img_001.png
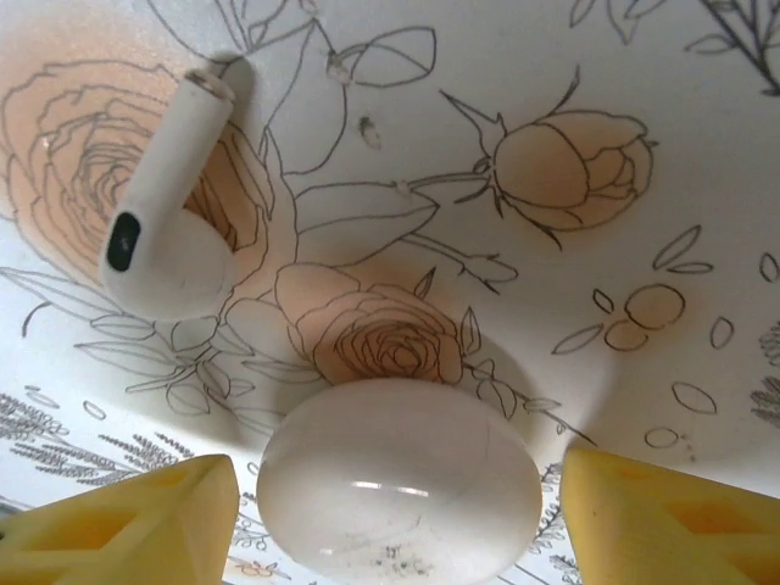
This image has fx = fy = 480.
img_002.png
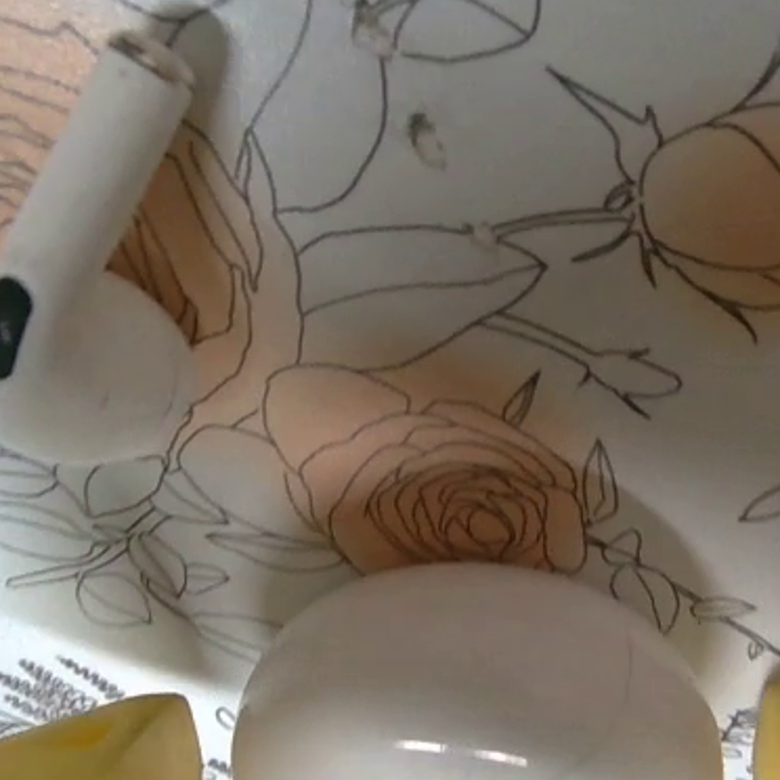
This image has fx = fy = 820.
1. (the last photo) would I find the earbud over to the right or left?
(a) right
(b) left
b
